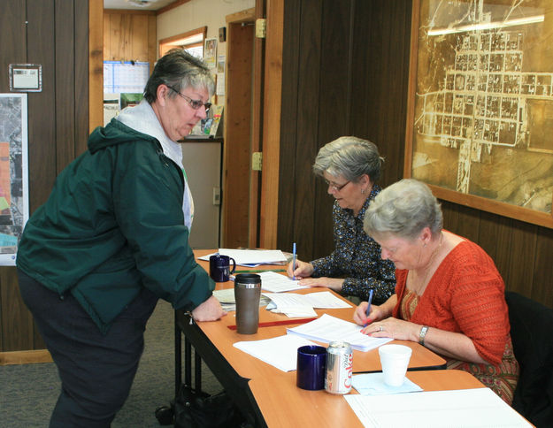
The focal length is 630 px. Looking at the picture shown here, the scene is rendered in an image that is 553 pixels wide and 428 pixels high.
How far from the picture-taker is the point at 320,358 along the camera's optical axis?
5.06 feet

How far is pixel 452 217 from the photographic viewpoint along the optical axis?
3.13 metres

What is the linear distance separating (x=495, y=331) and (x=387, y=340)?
320 mm

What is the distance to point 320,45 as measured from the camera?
4051 mm

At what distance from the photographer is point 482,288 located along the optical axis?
1.92m

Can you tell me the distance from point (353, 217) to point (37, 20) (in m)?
2.08

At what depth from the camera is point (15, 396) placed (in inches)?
126

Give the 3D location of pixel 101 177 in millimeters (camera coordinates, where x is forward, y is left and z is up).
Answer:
(1888, 526, 110)

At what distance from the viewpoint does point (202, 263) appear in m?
2.91

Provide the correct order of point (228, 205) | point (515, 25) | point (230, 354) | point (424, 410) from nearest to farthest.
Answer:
1. point (424, 410)
2. point (230, 354)
3. point (515, 25)
4. point (228, 205)

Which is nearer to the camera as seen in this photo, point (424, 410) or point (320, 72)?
point (424, 410)

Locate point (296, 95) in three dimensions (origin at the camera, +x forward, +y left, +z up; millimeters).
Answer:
(4059, -131, 768)

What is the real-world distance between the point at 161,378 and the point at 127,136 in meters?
1.95

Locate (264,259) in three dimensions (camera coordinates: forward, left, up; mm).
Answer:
(2975, 54, -215)

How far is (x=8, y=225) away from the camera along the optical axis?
355cm

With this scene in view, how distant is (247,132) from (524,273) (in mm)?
3792

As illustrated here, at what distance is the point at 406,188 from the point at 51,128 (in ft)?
7.72

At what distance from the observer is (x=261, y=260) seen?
2.95 m

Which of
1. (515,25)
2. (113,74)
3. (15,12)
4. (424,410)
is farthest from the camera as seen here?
(113,74)

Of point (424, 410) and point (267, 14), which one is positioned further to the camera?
point (267, 14)

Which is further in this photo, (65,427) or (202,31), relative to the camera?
(202,31)

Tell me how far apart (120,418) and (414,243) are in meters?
1.77

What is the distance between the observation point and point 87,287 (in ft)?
6.17
